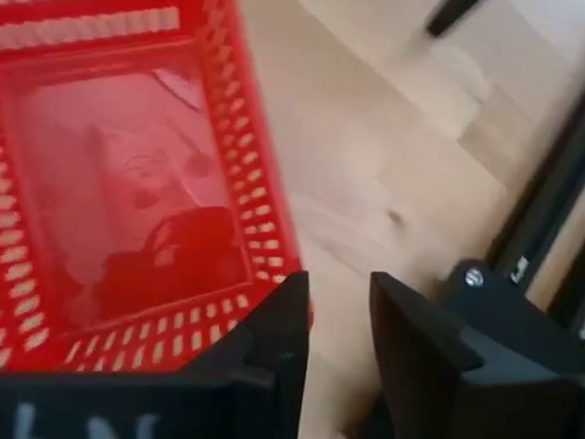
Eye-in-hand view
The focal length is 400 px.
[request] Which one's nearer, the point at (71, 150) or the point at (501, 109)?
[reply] the point at (71, 150)
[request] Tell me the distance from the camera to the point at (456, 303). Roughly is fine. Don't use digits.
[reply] twenty centimetres
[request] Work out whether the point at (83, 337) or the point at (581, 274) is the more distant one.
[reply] the point at (581, 274)
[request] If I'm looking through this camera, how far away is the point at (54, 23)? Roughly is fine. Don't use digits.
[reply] eighteen centimetres
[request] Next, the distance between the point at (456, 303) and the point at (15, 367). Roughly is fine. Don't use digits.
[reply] nineteen centimetres
